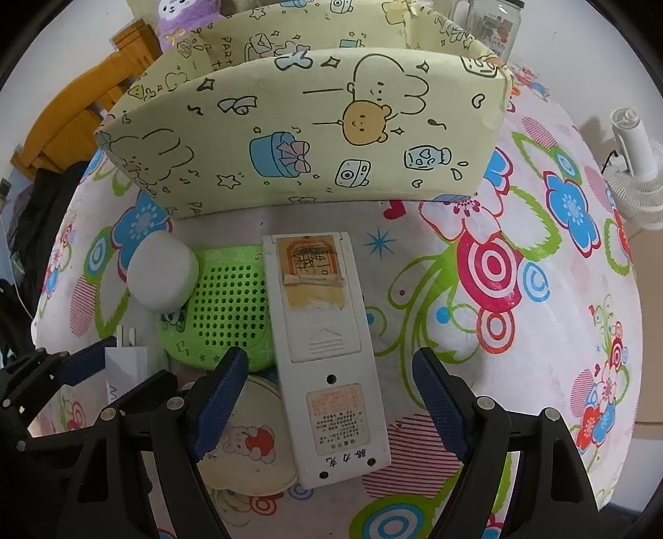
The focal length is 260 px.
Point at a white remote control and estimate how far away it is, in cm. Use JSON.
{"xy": [327, 356], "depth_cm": 10.6}
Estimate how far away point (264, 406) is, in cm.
11.6
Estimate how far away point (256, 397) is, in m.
0.117
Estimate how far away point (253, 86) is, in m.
0.068
